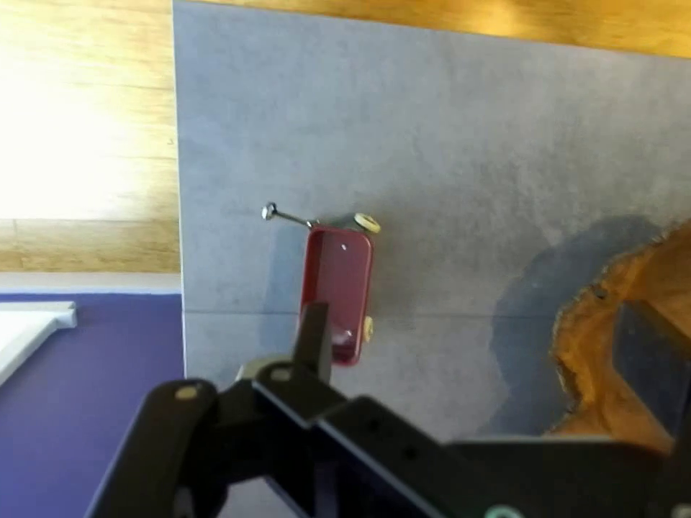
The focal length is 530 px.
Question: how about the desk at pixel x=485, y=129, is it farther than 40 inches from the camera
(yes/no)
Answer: no

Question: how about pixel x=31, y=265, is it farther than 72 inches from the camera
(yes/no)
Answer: no

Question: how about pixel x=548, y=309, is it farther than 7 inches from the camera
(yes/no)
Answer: yes

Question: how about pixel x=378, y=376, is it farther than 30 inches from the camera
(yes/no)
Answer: no

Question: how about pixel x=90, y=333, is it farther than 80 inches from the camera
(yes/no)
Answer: no

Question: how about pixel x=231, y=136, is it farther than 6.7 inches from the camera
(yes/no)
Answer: yes

